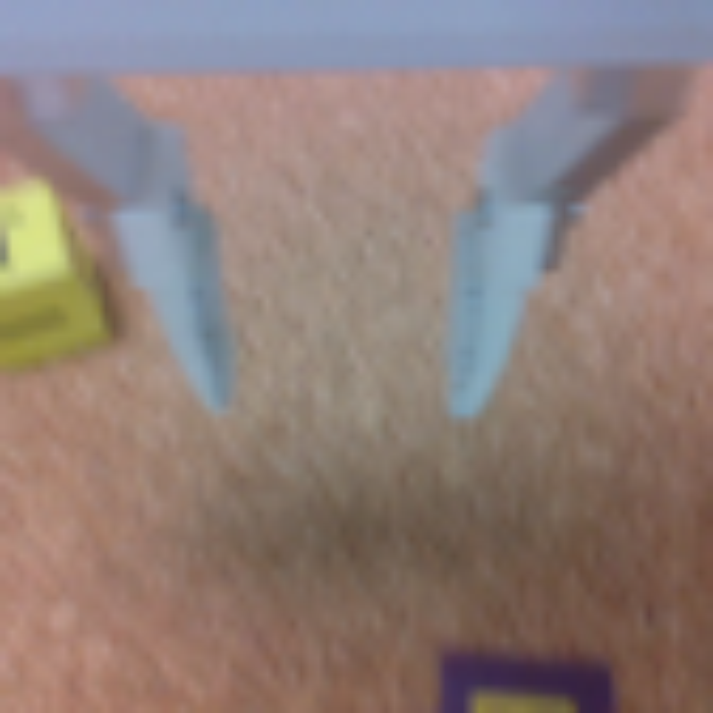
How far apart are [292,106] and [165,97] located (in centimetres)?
4.8

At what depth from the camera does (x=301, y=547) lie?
0.242 metres

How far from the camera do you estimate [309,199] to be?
1.002 feet

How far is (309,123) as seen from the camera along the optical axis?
1.064 ft

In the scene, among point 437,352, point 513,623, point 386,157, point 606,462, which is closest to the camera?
point 513,623

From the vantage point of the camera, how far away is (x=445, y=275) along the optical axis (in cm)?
28.7

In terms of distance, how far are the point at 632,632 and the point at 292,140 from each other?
7.80 inches

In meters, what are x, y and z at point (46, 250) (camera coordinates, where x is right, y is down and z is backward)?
(-0.086, -0.029, -0.242)

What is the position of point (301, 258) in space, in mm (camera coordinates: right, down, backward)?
(-21, -32, -292)

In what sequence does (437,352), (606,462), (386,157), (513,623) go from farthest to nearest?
(386,157), (437,352), (606,462), (513,623)

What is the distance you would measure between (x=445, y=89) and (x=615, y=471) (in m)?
0.161

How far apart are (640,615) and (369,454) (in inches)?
3.28

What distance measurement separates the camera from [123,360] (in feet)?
0.915

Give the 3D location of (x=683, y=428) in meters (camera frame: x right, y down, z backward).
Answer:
(0.091, 0.020, -0.256)

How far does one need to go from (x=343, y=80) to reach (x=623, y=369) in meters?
0.153

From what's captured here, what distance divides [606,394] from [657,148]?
10.4 cm

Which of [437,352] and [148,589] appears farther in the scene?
[437,352]

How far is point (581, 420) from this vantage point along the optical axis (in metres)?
0.259

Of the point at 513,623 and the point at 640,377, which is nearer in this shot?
the point at 513,623

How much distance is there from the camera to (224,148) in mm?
319

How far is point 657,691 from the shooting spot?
0.711 ft

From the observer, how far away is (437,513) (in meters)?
0.245
